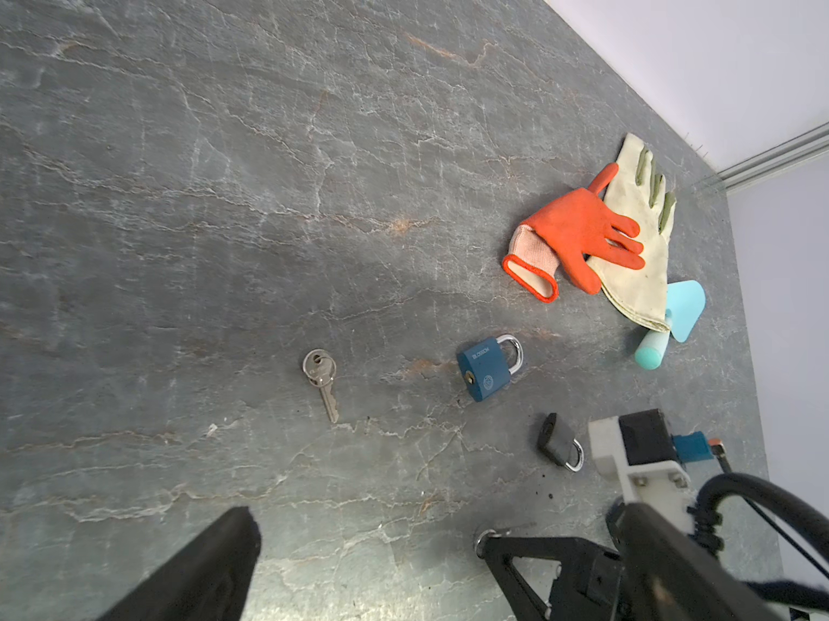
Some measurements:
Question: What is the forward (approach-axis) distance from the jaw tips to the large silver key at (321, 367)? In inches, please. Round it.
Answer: 5

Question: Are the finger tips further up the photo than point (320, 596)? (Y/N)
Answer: Y

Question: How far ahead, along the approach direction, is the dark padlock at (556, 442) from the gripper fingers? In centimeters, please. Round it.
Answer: 17

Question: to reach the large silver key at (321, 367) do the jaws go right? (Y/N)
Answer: N

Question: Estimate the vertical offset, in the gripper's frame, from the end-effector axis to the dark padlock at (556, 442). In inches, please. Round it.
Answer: 5 down

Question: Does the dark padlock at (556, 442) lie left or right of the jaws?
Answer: right

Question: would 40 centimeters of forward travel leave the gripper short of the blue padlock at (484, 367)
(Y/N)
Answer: N

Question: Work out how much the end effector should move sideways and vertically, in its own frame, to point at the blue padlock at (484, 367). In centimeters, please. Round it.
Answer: 4 to the right / 7 down

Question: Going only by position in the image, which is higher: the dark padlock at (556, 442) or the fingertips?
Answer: the dark padlock at (556, 442)

